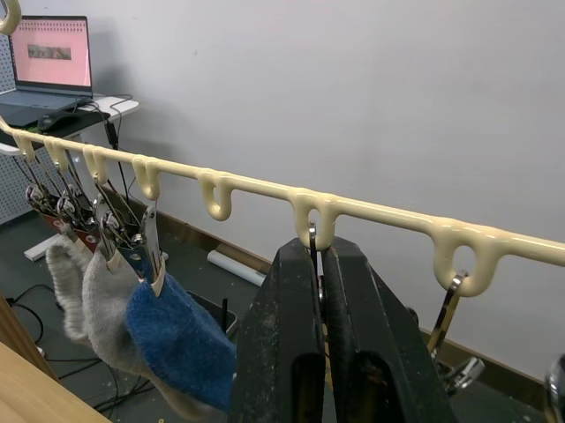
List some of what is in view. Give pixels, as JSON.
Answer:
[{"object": "empty clip", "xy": [448, 303]}]

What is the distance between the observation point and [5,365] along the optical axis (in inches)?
12.93

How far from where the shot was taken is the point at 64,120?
3.042 feet

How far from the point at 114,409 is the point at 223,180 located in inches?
41.11

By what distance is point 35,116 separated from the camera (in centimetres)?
95.5

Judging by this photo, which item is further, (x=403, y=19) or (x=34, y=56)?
(x=34, y=56)

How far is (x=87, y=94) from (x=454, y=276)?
1.25 metres

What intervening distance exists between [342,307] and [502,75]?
2.557ft

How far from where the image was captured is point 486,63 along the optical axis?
0.67 meters

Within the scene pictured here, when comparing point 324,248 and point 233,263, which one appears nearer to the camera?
point 324,248

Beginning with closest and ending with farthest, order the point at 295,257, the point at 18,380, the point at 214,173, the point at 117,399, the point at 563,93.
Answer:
the point at 295,257 → the point at 214,173 → the point at 18,380 → the point at 563,93 → the point at 117,399

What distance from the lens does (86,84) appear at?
1.07 metres

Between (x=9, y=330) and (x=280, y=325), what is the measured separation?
484mm

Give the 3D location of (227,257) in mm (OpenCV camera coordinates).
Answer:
(-211, 183, 1313)

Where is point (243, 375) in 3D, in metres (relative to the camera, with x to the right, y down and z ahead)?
(-0.007, 0.028, 0.058)

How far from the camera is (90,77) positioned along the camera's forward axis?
106.3 centimetres

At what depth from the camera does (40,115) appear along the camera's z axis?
96.0 cm

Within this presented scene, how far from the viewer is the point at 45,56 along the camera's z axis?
109.2 centimetres
